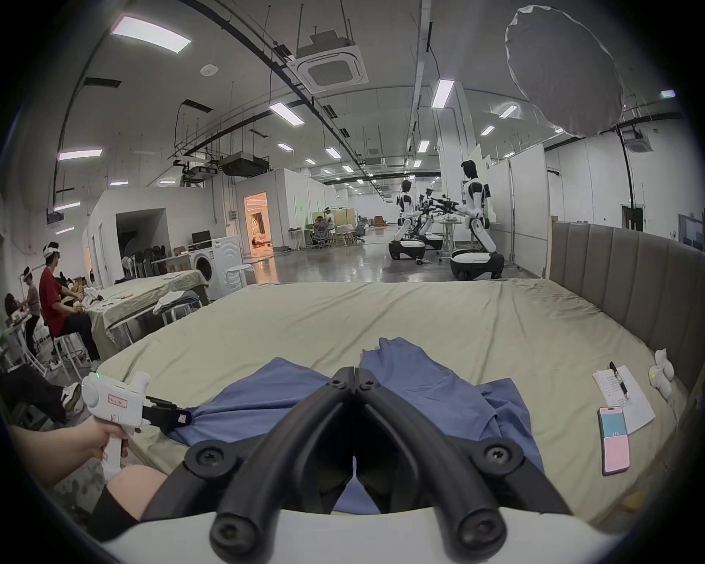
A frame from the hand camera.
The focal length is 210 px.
Input: Taking 500 centimetres as the threshold, is pixel [293, 234] beyond it from the camera?
Output: Yes.
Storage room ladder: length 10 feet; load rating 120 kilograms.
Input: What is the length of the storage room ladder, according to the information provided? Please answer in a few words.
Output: 10 feet
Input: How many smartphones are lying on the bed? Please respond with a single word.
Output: One
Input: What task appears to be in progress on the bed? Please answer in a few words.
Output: Handling or folding a blue garment
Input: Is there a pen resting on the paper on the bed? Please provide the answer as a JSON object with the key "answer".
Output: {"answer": "yes"}
